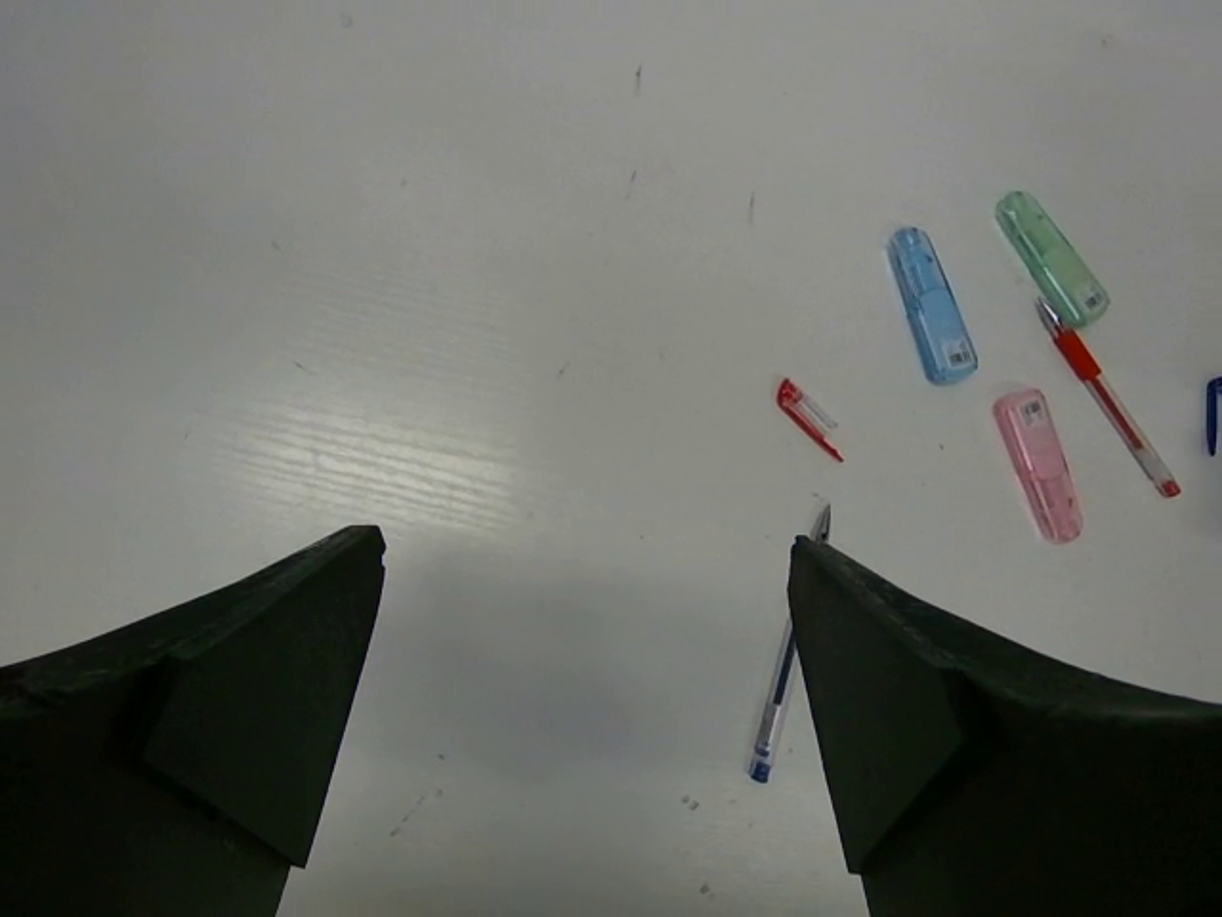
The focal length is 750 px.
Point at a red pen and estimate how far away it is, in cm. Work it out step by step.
Pixel: (1079, 358)
Opposite edges: (1039, 301), (1175, 495)
Apparent size = sqrt((1175 - 1039)^2 + (495 - 301)^2) = 237 px
Physical size ≈ 13.6 cm
Distance from the camera = focal length * physical size / apparent size = 750 * 13.6 / 237 = 43.0 cm
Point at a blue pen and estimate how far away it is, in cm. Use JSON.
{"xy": [778, 696], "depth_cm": 36.2}
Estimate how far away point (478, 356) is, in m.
0.349
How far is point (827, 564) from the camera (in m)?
0.123
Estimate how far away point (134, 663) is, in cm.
8.0
